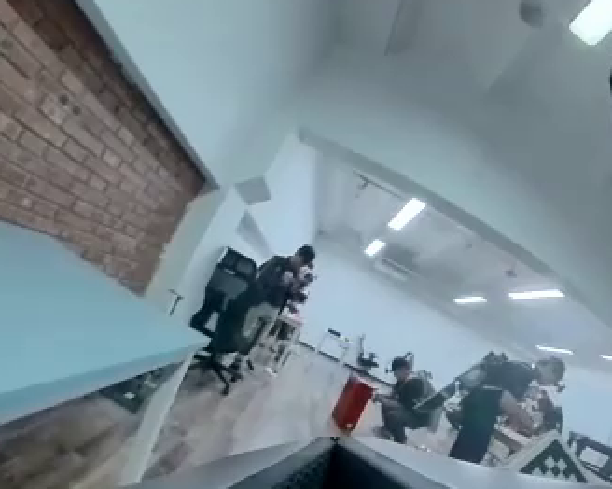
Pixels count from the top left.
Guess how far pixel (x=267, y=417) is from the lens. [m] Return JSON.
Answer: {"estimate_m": 2.09}
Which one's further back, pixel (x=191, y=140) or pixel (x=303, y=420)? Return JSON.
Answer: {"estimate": "pixel (x=303, y=420)"}
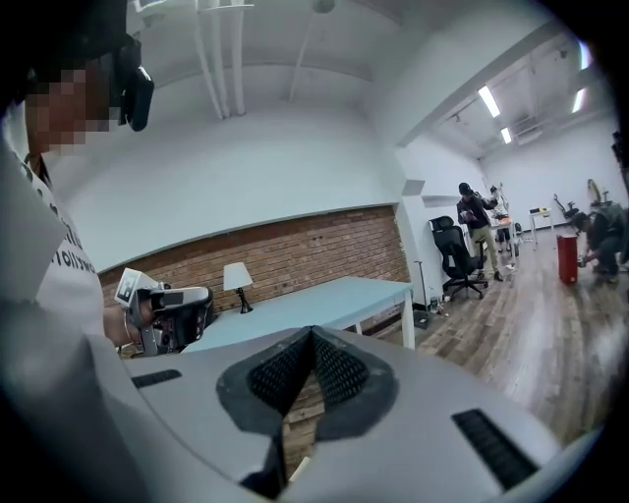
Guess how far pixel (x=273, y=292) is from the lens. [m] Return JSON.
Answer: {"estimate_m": 1.31}
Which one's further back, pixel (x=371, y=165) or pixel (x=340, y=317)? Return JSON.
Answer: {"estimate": "pixel (x=371, y=165)"}
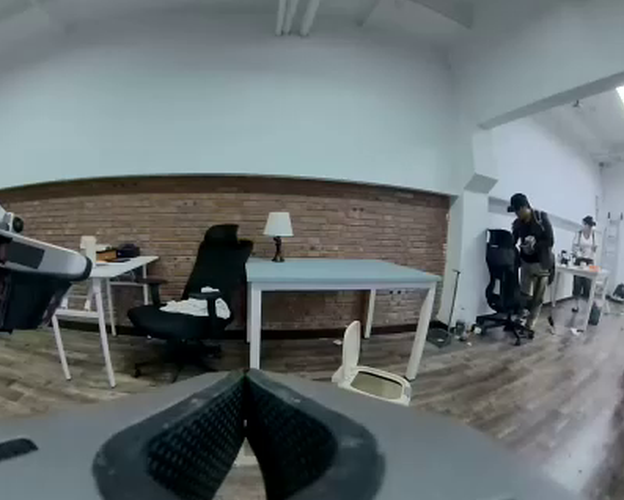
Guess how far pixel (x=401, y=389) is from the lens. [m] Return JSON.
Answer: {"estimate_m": 0.94}
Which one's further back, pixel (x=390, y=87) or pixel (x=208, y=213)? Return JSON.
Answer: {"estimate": "pixel (x=390, y=87)"}
